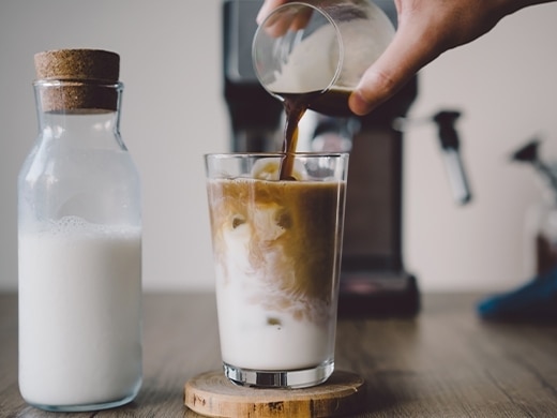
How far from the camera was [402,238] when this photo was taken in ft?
4.83

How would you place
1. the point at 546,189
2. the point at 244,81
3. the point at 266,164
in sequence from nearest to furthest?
the point at 266,164 → the point at 244,81 → the point at 546,189

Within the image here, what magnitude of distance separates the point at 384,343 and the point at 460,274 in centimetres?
105

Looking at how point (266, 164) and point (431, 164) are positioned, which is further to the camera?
point (431, 164)

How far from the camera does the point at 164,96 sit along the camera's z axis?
210 centimetres

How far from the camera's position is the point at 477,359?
3.23 feet

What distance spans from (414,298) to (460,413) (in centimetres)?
68

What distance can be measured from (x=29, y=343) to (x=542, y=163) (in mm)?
1170

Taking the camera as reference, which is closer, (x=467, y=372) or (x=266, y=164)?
(x=266, y=164)

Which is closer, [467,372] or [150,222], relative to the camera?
[467,372]

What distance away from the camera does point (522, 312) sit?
1309 millimetres

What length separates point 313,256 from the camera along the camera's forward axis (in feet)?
2.35

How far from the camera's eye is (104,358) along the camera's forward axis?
72cm

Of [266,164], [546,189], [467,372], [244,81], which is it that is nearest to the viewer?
[266,164]

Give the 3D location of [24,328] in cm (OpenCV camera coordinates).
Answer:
(-23, 11, 73)

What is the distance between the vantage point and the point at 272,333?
0.72 meters

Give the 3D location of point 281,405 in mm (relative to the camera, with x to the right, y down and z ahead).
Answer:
(2, 165, 676)

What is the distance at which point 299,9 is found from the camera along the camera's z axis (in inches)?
31.2

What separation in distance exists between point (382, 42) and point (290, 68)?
0.31ft

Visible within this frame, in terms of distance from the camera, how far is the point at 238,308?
2.39 ft

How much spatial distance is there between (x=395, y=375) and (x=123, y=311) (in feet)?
1.07

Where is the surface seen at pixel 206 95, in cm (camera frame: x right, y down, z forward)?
(-19, -29, 210)

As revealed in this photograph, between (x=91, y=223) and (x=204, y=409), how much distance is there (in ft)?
0.63
